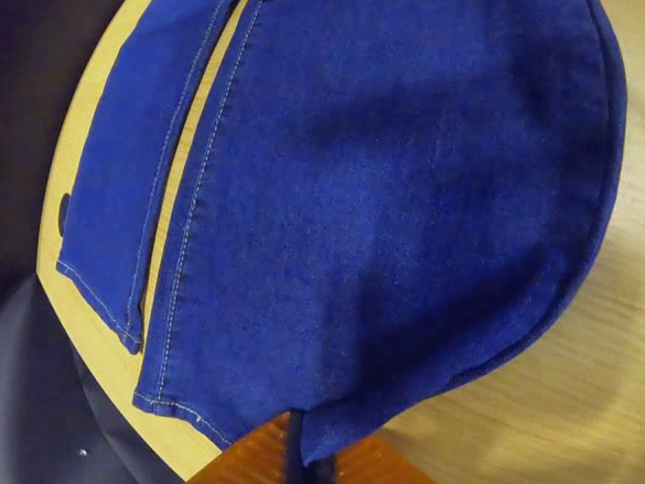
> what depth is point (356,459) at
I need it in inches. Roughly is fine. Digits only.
3
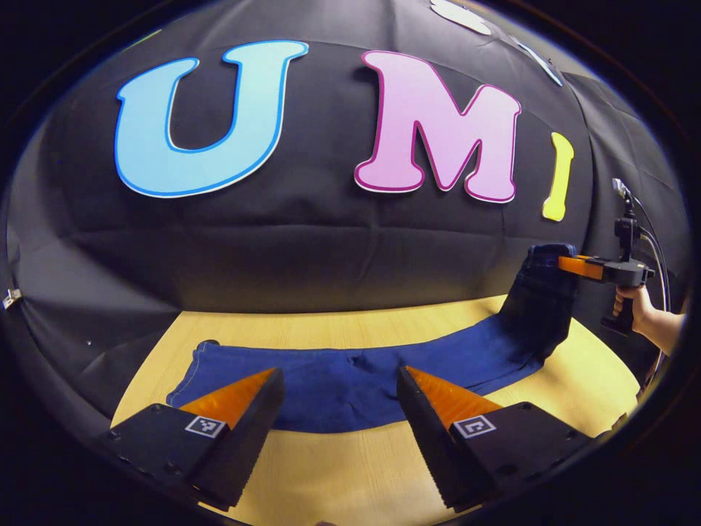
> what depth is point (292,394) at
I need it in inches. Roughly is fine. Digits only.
13
